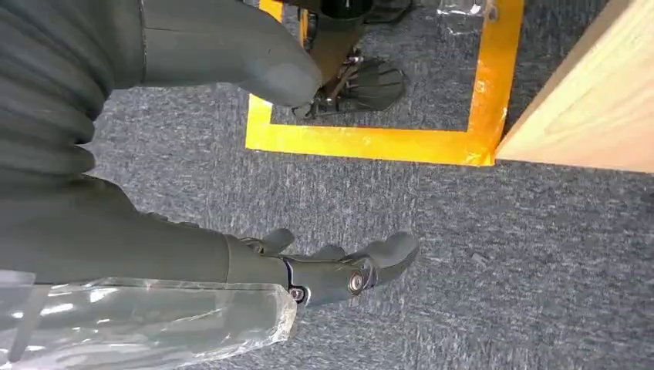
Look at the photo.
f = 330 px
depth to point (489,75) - 588 mm
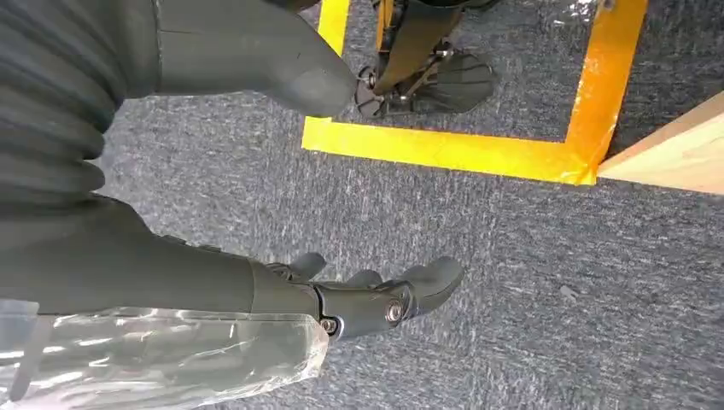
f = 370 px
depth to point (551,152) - 567 mm
